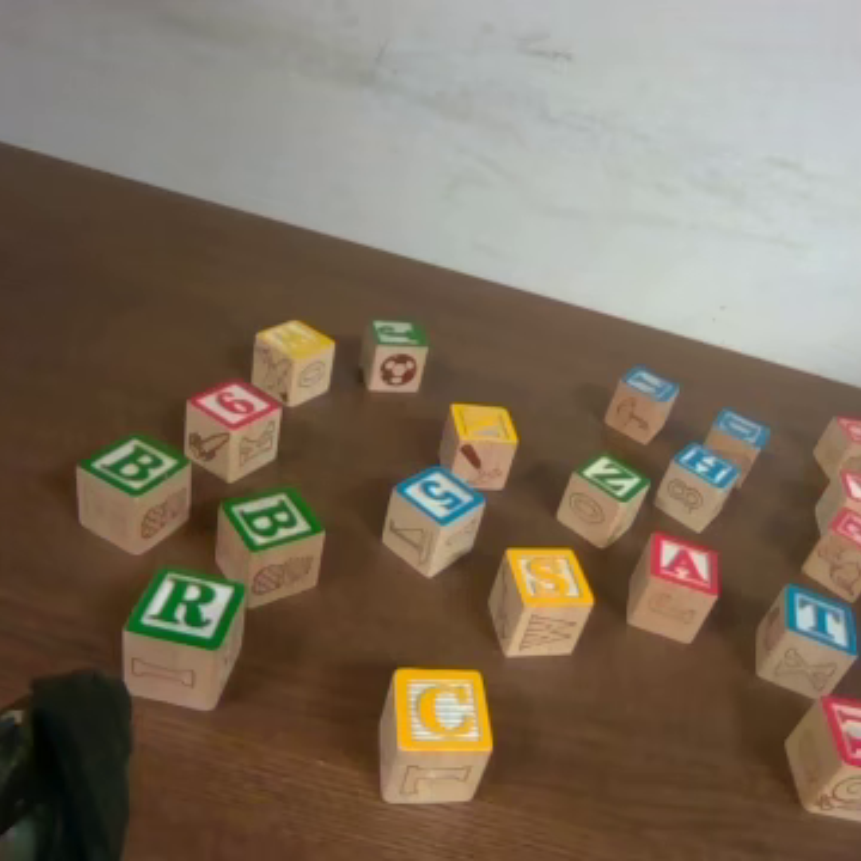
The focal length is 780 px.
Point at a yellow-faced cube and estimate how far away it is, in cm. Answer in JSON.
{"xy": [434, 721], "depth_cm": 24.0}
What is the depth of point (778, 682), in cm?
33.2
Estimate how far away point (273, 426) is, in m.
0.353
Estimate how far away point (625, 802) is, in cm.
26.8
